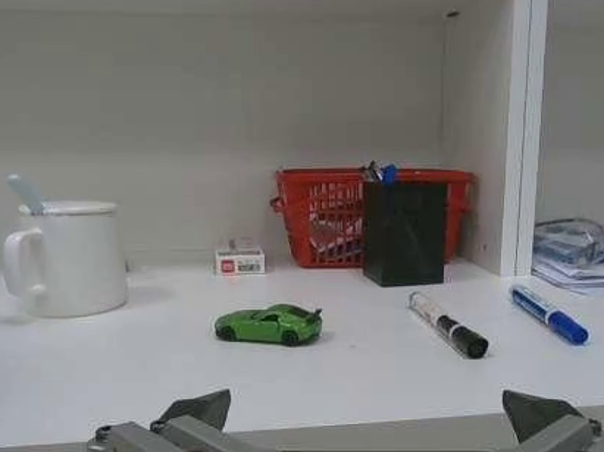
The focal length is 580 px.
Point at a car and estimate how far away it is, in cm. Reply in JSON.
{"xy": [290, 325], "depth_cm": 42.6}
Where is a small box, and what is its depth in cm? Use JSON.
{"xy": [244, 257], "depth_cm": 67.9}
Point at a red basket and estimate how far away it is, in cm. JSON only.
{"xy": [319, 203], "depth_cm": 67.9}
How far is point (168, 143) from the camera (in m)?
0.813
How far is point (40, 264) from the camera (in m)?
0.491
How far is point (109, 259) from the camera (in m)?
0.523
